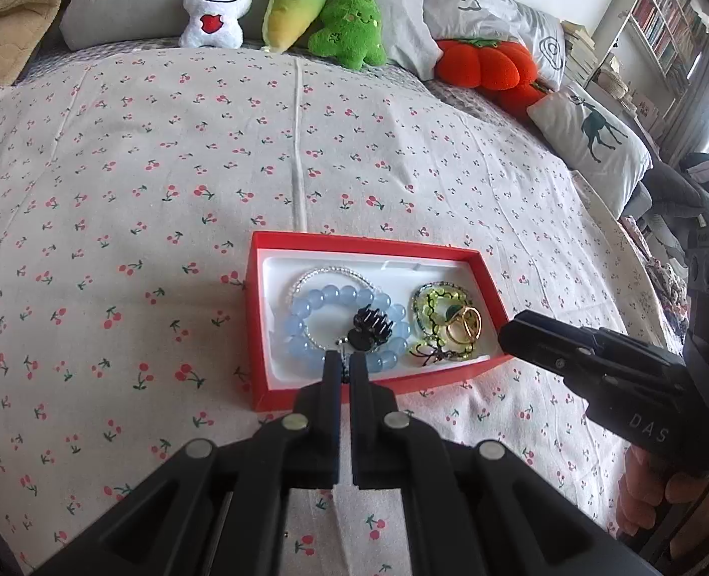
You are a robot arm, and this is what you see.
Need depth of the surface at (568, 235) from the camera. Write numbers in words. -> Forty-six centimetres.
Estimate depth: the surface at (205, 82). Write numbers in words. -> Twenty-seven centimetres.
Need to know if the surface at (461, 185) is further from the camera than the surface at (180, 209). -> Yes.
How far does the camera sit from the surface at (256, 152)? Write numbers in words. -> Twenty-eight centimetres.
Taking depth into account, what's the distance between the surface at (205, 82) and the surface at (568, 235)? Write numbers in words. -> Sixty-one centimetres.
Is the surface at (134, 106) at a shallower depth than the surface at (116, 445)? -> No.
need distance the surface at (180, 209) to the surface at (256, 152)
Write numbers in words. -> Eleven centimetres.
